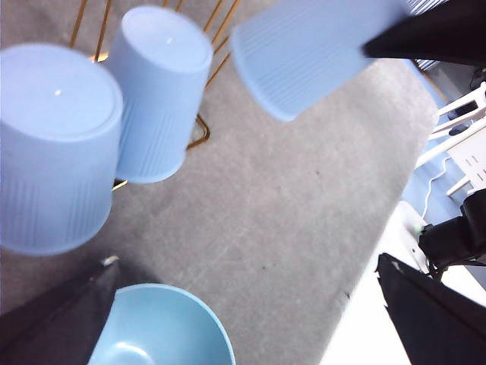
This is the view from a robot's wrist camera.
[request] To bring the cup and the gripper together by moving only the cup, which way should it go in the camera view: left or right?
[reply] right
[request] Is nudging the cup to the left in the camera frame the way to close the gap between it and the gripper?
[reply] no
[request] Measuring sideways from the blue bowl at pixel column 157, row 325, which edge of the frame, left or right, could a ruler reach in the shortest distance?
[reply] left
